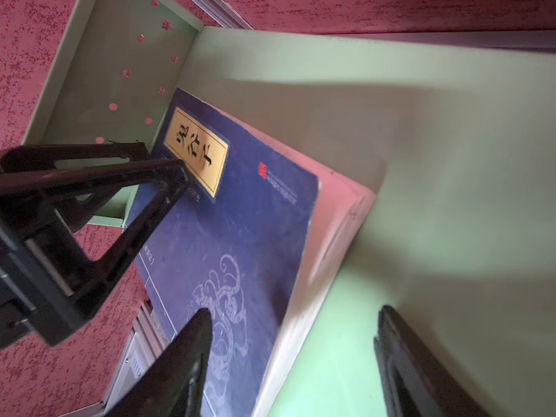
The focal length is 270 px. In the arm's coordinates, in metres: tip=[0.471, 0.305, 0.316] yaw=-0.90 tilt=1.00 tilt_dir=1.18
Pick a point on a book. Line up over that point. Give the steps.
Book: pixel (243, 252)
Going straight down, the gripper lands at: (304, 324)
Gap right in the picture ~ -0.026 m
Gap up in the picture ~ 0.026 m
Picture right, in the arm's axes = (cos(yaw), sin(yaw)) = (cos(-0.90), sin(-0.90)) = (0.622, -0.783)
Picture up, in the arm's axes = (-sin(yaw), cos(yaw)) = (0.783, 0.622)
Move = gap right * picture right + gap up * picture up = -0.026 * (0.622, -0.783) + 0.026 * (0.783, 0.622) = (0.004, 0.037) m
Target = tip + move = (0.471, 0.305) + (0.004, 0.037) = (0.475, 0.342) m
Length of the move = sqrt(0.004**2 + 0.037**2) = 0.037 m
Lined up before the move (within 0.02 m)? 0.037 >= 0.02, so no
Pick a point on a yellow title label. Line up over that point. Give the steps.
Yellow title label: pixel (191, 142)
Going straight down, the gripper lands at: (304, 324)
Gap right in the picture ~ -0.084 m
Gap up in the picture ~ 0.096 m
Picture right, in the arm's axes = (cos(yaw), sin(yaw)) = (cos(-0.90), sin(-0.90)) = (0.622, -0.783)
Picture up, in the arm's axes = (-sin(yaw), cos(yaw)) = (0.783, 0.622)
Move = gap right * picture right + gap up * picture up = -0.084 * (0.622, -0.783) + 0.096 * (0.783, 0.622) = (0.023, 0.125) m
Target = tip + move = (0.471, 0.305) + (0.023, 0.125) = (0.494, 0.430) m
Length of the move = sqrt(0.023**2 + 0.125**2) = 0.127 m
Lined up before the move (within 0.02 m)? 0.127 >= 0.02, so no
